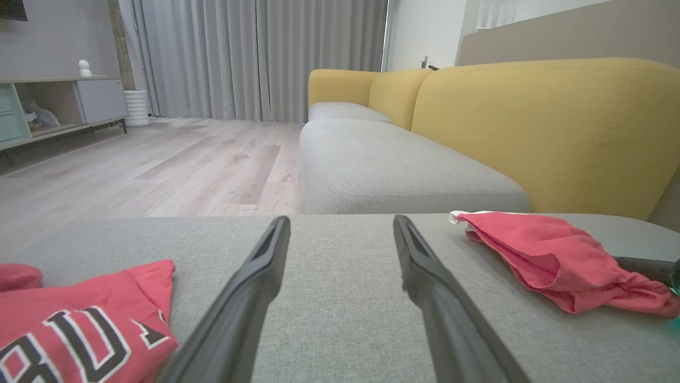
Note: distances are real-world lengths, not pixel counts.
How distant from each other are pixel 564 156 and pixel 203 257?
2.710 feet

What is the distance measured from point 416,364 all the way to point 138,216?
1278 millimetres

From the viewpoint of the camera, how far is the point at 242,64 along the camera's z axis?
10.605 ft

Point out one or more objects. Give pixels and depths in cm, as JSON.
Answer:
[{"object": "low cabinet", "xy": [52, 101], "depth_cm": 181.8}, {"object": "garment", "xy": [532, 244], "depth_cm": 26.4}, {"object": "yellow backrest", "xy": [532, 122], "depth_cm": 73.7}, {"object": "crumpled red jersey", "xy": [84, 330], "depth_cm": 14.3}]

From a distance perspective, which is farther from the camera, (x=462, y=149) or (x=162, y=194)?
(x=162, y=194)

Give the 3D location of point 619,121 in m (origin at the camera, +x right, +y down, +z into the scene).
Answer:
(0.626, -0.185, 0.547)

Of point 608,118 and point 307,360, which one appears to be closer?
point 307,360

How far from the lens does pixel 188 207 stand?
116.8cm

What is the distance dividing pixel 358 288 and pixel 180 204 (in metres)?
1.213

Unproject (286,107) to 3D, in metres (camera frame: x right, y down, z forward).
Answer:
(-0.720, -1.296, 3.507)

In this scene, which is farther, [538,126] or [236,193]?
[236,193]

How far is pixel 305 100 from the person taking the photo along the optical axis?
349.9 centimetres

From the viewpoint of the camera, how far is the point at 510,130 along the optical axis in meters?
0.816

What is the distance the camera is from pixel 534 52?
1105 mm

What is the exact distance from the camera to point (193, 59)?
123.86 inches

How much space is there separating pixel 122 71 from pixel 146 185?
2.022 meters

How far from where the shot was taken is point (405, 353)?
0.190 metres

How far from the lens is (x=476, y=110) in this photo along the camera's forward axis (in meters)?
0.997
